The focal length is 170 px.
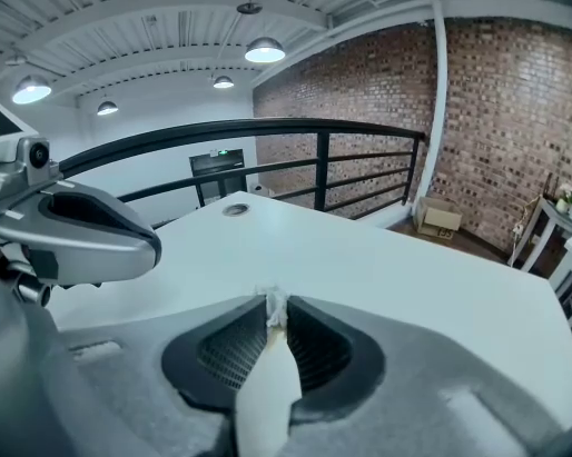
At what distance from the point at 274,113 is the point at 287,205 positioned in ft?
16.025

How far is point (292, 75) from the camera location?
2.950m

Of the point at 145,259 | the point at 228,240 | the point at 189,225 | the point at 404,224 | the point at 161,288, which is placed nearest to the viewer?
the point at 145,259

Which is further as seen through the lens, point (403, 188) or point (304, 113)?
point (304, 113)

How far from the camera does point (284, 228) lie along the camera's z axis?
1.040ft

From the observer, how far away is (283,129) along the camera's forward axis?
2.393 feet

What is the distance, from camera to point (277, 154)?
15.379 ft

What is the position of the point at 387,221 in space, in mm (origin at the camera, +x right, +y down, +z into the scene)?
(1076, -57, 1646)

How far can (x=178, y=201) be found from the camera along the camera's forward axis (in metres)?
4.939

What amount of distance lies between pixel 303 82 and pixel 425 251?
399.0 cm

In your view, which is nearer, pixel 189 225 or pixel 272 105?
pixel 189 225

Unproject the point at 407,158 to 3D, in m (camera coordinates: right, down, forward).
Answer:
(1.582, -0.871, 1.810)

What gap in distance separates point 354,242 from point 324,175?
825 millimetres

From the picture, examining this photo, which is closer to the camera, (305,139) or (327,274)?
(327,274)

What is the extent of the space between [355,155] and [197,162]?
567.8cm

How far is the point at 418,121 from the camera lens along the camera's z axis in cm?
149.1

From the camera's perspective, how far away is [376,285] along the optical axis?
201mm

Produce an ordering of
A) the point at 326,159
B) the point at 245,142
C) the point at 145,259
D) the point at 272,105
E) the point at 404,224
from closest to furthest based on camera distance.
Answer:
1. the point at 145,259
2. the point at 326,159
3. the point at 404,224
4. the point at 272,105
5. the point at 245,142

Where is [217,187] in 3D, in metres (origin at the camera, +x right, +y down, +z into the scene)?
(-2.616, -1.554, 6.027)

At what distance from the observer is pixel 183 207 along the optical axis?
16.779 ft

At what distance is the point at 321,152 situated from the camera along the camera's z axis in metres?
0.924

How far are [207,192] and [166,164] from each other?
1.810m

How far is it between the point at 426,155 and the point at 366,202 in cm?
116.2
